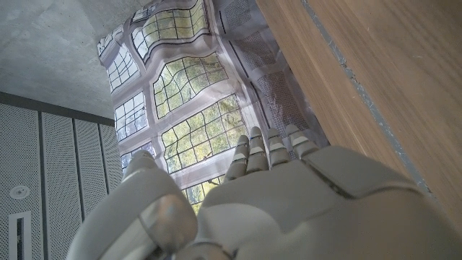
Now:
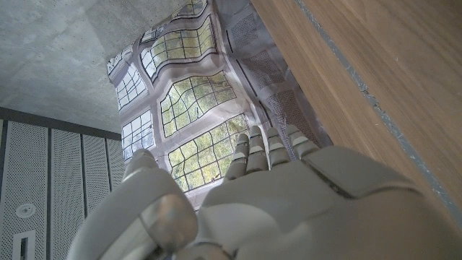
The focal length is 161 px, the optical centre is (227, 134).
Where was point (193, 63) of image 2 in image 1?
[185, 44]
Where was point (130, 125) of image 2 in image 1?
[123, 107]
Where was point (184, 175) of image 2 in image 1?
[177, 154]
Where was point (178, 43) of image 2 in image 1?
[170, 23]
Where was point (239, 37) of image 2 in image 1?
[232, 19]
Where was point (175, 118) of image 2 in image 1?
[167, 99]
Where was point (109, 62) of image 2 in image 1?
[99, 43]
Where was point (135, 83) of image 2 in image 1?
[127, 64]
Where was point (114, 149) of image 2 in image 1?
[108, 134]
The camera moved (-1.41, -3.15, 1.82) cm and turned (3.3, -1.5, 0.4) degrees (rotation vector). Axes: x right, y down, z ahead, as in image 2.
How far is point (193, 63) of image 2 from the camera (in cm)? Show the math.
Same point in image 1: (185, 44)
Lens distortion: small, but non-square pixels can throw off triangulation
Depth ≈ 68.5 cm
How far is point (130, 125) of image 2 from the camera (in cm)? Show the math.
Same point in image 1: (123, 107)
Lens distortion: small
Corrected for the turn = (123, 107) rotated by (-3.3, 1.5, -0.4) degrees = (129, 118)
Parallax in y = 118 - 125 = -7 px, too small to triangulate
Depth ≈ 78.5 cm
